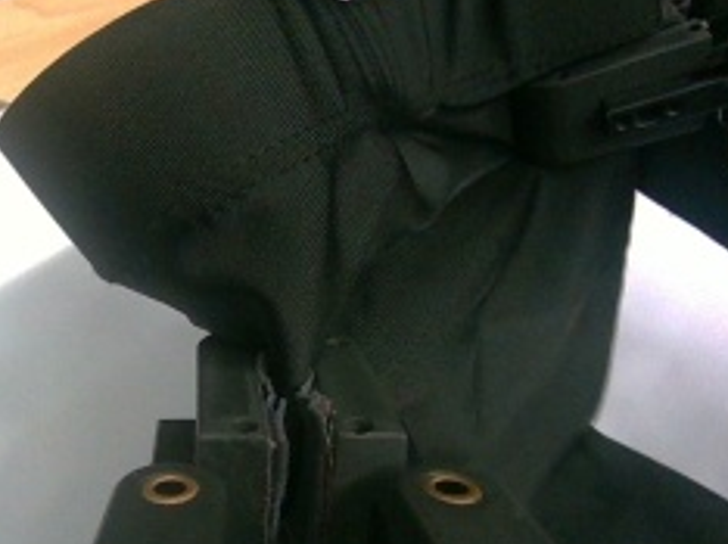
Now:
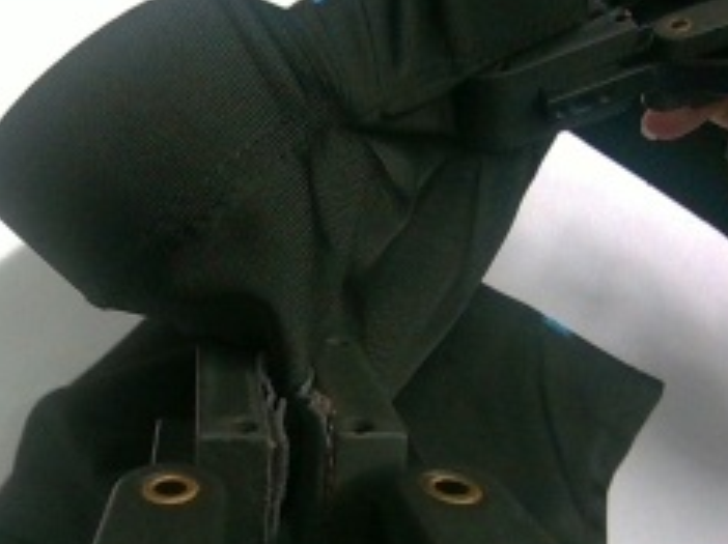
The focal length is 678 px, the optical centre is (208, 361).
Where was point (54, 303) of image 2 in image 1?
hidden
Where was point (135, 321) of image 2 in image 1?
out of view
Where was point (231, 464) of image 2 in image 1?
on the gripper
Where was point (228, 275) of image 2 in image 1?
moved
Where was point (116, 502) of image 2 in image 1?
on the gripper
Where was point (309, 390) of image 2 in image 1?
on the gripper
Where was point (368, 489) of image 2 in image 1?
on the gripper
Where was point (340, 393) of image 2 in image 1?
on the gripper
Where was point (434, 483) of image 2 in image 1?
on the gripper
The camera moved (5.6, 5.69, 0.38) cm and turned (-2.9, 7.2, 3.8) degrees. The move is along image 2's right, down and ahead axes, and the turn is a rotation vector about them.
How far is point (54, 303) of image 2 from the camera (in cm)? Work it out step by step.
In image 1: hidden, so can't triangulate
Depth ~ 21.2 cm
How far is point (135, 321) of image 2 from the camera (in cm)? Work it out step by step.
In image 1: out of view, so can't triangulate
Depth ~ 21.8 cm
